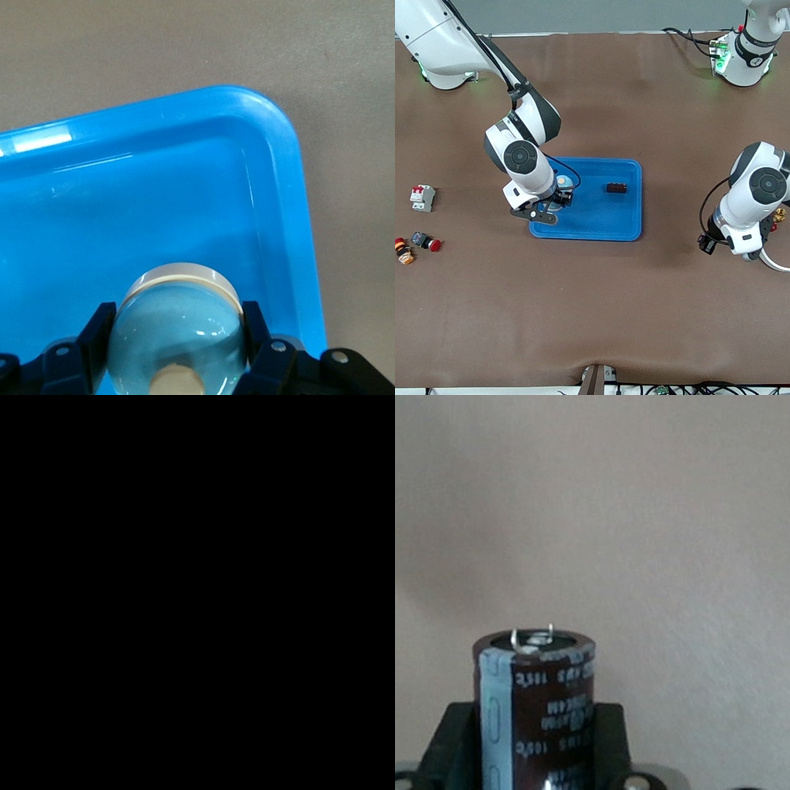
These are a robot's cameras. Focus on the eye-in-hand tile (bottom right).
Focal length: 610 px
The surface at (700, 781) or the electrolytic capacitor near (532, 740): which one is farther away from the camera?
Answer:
surface at (700, 781)
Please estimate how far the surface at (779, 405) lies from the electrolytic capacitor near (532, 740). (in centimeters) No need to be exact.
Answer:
16
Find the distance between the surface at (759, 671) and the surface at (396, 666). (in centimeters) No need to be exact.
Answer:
14
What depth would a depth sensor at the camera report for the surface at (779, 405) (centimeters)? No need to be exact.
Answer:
22
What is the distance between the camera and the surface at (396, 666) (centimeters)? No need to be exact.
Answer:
23
